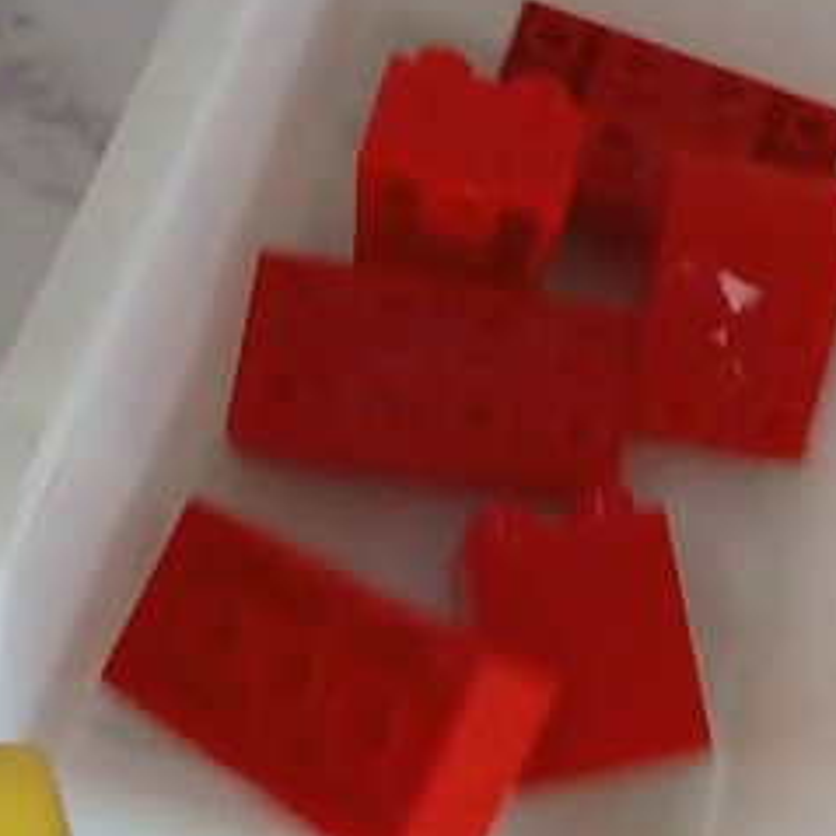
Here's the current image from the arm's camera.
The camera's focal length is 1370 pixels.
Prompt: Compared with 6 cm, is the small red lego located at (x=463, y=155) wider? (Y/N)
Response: N

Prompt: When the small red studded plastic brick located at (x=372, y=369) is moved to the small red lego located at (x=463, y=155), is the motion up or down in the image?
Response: up

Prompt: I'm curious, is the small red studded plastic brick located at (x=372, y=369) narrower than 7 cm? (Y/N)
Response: Y

